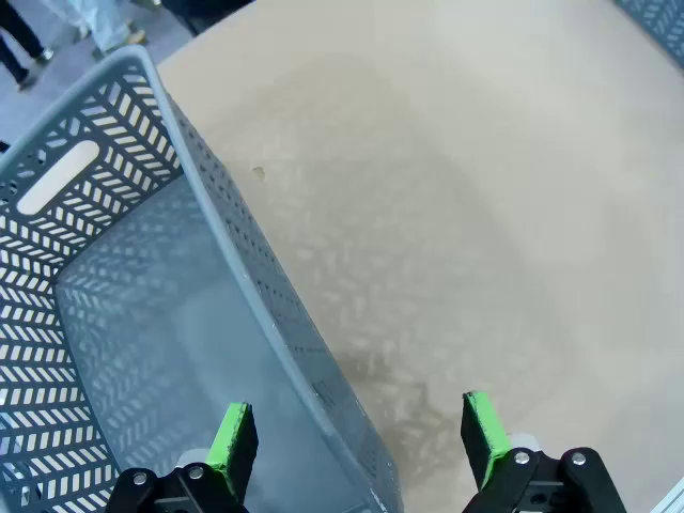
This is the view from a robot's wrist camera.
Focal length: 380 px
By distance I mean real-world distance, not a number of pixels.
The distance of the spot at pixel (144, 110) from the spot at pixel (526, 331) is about 29.1 centimetres.
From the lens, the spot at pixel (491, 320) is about 24.1 centimetres away.
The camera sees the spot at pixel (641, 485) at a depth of 20.2 centimetres.
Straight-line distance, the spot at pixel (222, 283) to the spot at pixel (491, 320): 18.7 centimetres.
